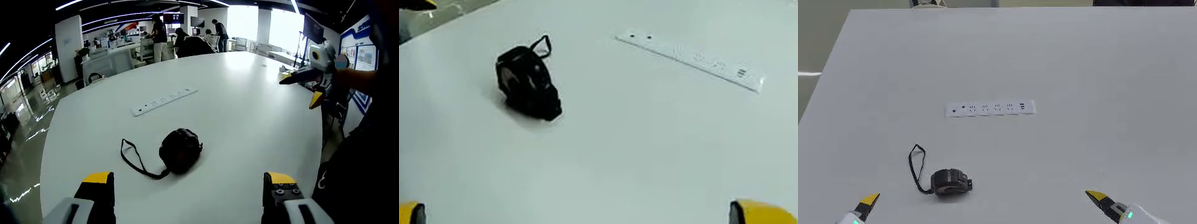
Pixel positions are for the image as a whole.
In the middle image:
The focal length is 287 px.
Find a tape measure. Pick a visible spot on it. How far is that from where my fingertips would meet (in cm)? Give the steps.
Where the fingertips would meet: pixel (587, 201), depth ≈ 12.5 cm
Tape measure: pixel (527, 80), depth ≈ 36.7 cm
Forward = object depth - fingertip depth = 36.7 - 12.5 = 24.2 cm
Right of the fingertips ≈ -7.1 cm
Down from the fingertips ≈ -4.8 cm
Straight-line distance = sqrt(forward^2 + right^2 + down^2) = sqrt(24.2^2 + (-7.1)^2 + (-4.8)^2) = 25.7 cm
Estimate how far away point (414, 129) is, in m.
0.386
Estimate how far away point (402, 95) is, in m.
0.466
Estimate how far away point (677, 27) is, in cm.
59.2
